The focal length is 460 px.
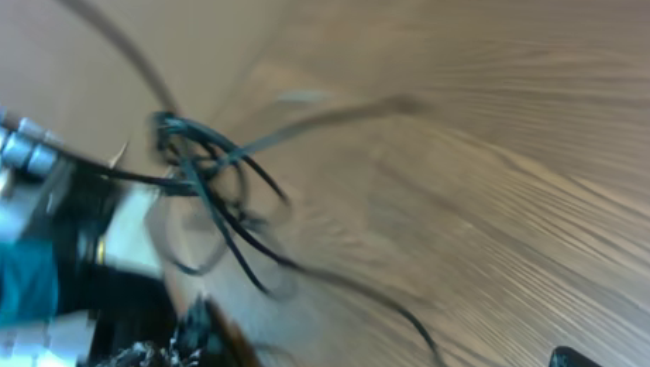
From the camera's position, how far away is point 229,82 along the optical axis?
1.013 m

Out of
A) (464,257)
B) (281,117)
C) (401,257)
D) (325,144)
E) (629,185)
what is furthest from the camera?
(281,117)

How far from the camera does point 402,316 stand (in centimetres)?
43.1

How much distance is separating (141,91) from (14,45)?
0.680ft

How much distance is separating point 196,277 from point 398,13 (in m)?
0.521

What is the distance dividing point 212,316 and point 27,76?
22.37 inches

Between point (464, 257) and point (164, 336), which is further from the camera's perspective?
point (164, 336)

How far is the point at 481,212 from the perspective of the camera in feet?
1.403

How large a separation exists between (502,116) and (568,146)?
86 millimetres

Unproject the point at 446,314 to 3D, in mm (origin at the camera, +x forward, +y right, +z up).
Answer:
(399, 109, -117)

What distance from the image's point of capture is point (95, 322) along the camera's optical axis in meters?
0.458

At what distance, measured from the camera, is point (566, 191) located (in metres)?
0.377

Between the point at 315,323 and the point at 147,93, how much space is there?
2.130 ft

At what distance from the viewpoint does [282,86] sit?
863mm

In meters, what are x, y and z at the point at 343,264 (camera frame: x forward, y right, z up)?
(0.523, 0.022, -0.093)

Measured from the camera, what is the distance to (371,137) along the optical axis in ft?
1.979

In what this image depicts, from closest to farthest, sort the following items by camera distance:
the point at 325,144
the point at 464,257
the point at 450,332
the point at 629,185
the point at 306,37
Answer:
1. the point at 629,185
2. the point at 450,332
3. the point at 464,257
4. the point at 325,144
5. the point at 306,37

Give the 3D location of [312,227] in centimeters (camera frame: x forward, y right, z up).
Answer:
(59.5, -1.5, -5.8)

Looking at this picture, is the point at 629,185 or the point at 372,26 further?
the point at 372,26

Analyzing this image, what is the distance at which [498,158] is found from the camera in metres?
0.444

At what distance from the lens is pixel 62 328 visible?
450 mm

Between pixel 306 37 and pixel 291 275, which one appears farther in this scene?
pixel 306 37

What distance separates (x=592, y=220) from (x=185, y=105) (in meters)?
0.837
